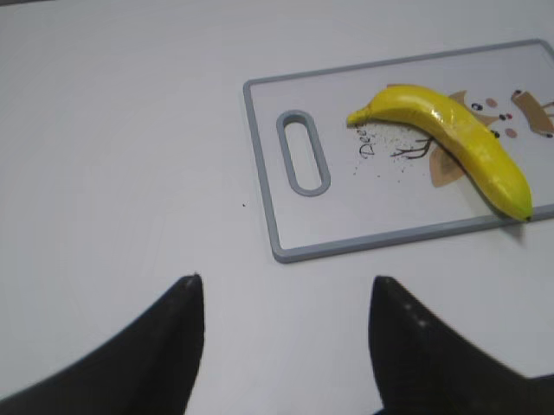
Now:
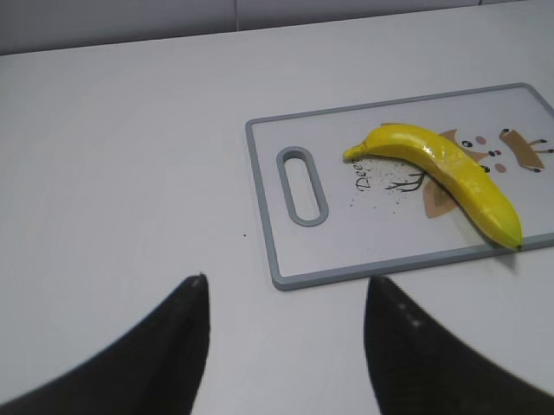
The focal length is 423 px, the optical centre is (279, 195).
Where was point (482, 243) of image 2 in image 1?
[489, 213]
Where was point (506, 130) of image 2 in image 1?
[519, 92]
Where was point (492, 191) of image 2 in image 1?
[503, 159]
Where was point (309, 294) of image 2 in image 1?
[310, 266]
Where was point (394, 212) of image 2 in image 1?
[399, 180]
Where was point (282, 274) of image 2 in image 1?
[283, 246]
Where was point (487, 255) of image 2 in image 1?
[493, 226]
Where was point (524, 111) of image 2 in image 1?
[537, 71]
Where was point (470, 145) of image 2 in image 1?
[480, 108]
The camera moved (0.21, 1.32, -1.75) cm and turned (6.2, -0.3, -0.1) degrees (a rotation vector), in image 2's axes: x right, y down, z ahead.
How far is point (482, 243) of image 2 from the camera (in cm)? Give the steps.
Same point in image 1: (489, 213)
Lens distortion: small
Corrected for the turn = (489, 213) rotated by (-6.2, 0.3, 0.1) degrees = (494, 260)
Parallax in y = 260 - 243 = 17 px
Pixels from centre = 260 - 195 = 65 px
Depth = (focal length * move down - pixels from centre * move ahead) / parallax = (423 * 1.32 - 65 * (-1.75)) / 17 = (558.36 - (-113.75)) / 17 = 672.11 / 17 = 39.5 cm
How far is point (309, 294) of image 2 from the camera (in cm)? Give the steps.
Same point in image 1: (310, 266)
Lens distortion: small
Corrected for the turn = (310, 266) rotated by (-6.2, 0.3, 0.1) degrees = (313, 314)
Parallax in y = 314 - 294 = 20 px
Pixels from centre = 314 - 195 = 119 px
Depth = (focal length * move down - pixels from centre * move ahead) / parallax = (423 * 1.32 - 119 * (-1.75)) / 20 = (558.36 - (-208.25)) / 20 = 766.61 / 20 = 38.3 cm
